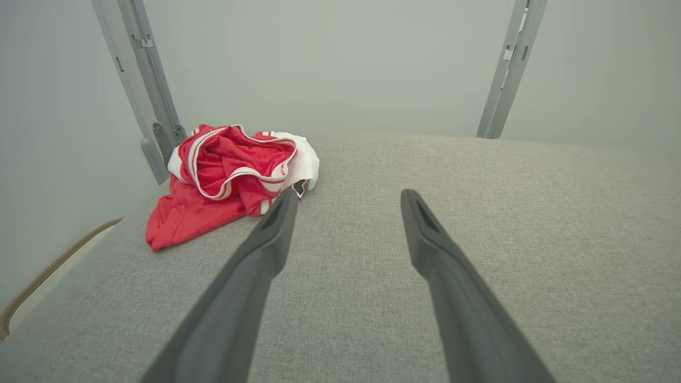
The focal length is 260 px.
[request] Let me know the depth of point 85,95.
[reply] 55.3 cm
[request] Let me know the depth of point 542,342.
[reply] 18.3 cm
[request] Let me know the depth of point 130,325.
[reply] 19.5 cm
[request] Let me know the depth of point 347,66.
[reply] 72.8 cm
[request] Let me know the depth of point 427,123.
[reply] 79.3 cm
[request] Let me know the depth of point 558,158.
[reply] 40.6 cm
